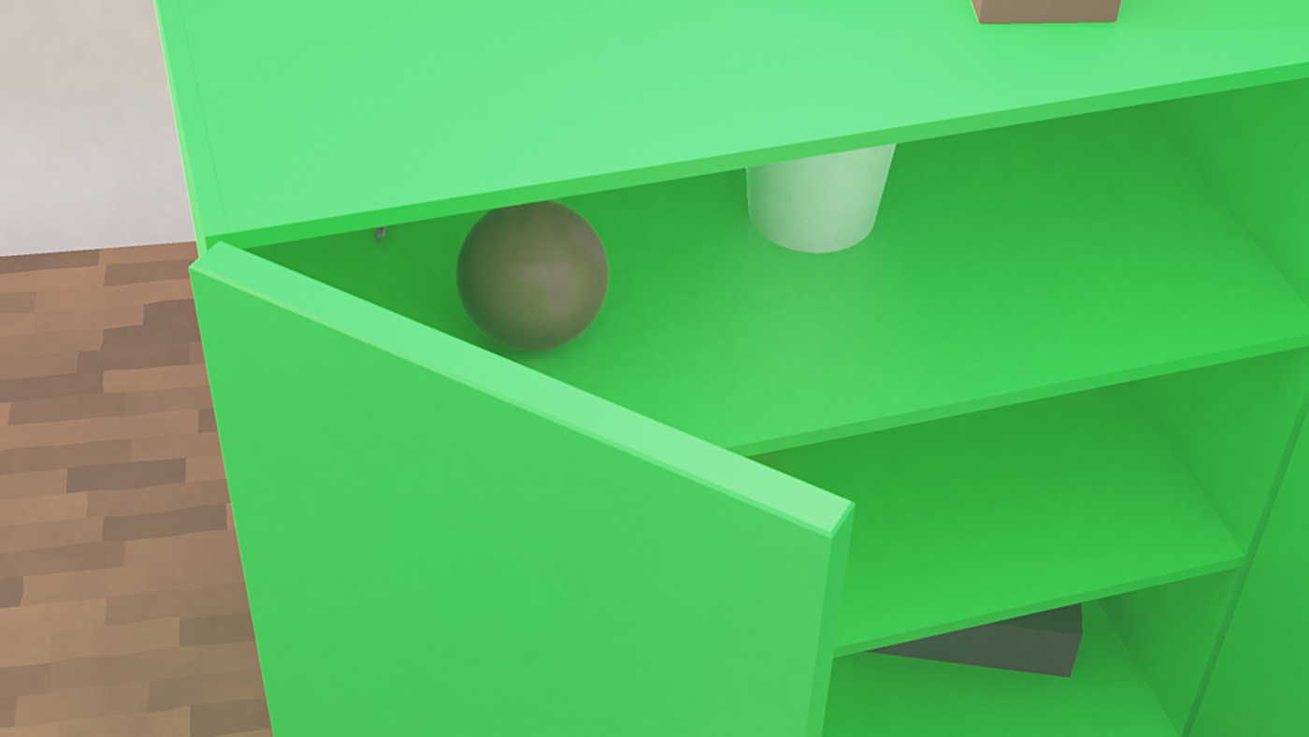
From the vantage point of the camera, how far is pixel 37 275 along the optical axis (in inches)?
45.58

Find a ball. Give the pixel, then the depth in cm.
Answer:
(532,275), 68.3 cm

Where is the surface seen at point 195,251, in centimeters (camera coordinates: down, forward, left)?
(-7.2, 117.8, 28.2)

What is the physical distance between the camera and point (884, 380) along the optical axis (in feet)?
2.349

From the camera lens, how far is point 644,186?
79.7cm

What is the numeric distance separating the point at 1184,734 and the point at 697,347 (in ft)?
1.180

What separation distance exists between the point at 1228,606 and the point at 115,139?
762 mm

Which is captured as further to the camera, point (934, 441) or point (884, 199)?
point (934, 441)

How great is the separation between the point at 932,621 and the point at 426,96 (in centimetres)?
33.0

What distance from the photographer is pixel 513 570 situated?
1.843ft

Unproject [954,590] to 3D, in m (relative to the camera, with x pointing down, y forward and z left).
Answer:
(0.094, 0.815, -0.127)

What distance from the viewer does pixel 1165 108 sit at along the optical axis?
0.832 meters

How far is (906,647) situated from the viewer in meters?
0.951

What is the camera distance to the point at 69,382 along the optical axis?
42.95 inches

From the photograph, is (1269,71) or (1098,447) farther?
(1098,447)

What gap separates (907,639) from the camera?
0.802 metres

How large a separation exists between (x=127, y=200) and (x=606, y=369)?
66.2cm

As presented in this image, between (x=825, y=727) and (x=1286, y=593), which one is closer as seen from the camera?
(x=1286, y=593)
